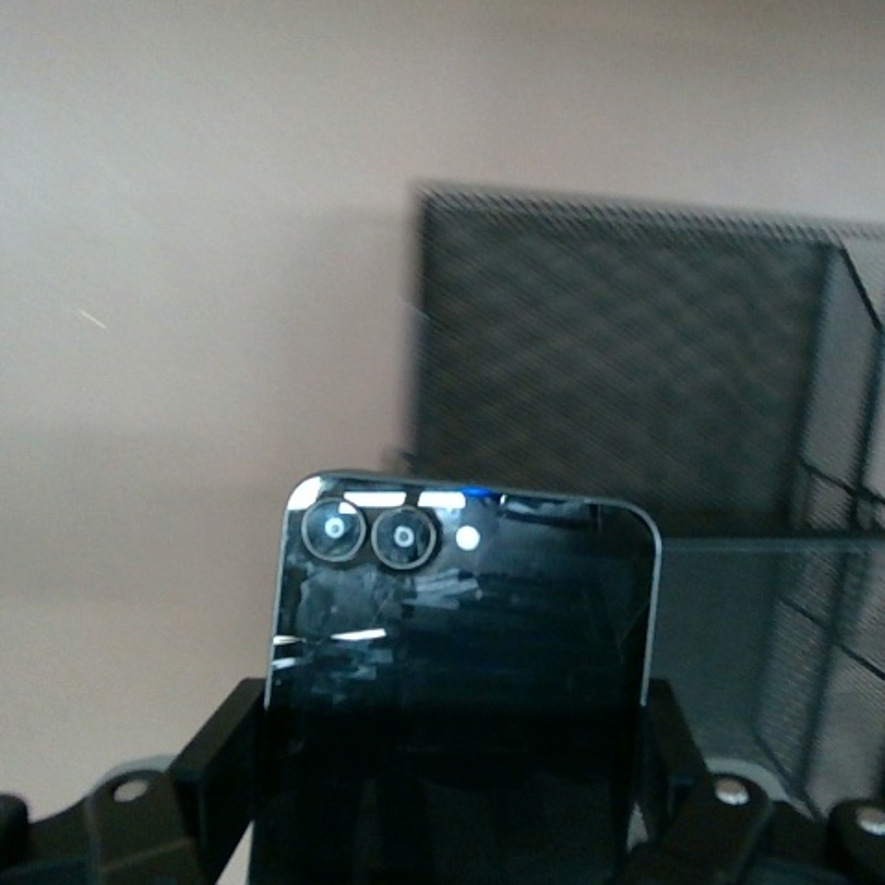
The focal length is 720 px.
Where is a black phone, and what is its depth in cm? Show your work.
Pixel: (455, 697)
Edges: (269, 674), (639, 712)
Size in the image = sqrt((639 - 269)^2 + (712 - 674)^2) = 372 px
Real size: about 7.2 cm
Distance = focal length * real size / size in the image = 720 * 7.2 / 372 = 13.9 cm
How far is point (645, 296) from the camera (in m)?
0.402
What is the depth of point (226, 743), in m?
0.126
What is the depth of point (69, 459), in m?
0.379
